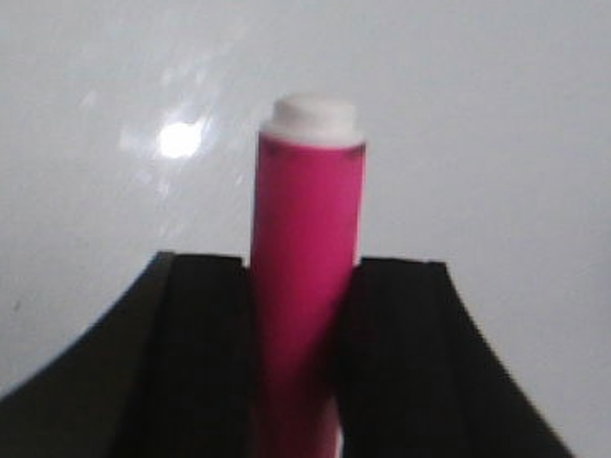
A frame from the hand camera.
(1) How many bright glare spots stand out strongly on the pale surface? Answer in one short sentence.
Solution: There is one strong bright glare spot.
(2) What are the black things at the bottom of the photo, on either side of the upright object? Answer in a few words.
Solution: The gripper's fingers
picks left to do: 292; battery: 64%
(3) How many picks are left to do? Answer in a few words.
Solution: 292 picks
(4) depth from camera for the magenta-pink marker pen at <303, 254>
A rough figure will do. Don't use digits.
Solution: One hundred seven millimetres
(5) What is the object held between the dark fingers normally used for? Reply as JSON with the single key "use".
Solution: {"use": "writing or drawing"}
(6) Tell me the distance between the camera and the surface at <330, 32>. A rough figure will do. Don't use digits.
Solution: Three hundred sixty-five millimetres
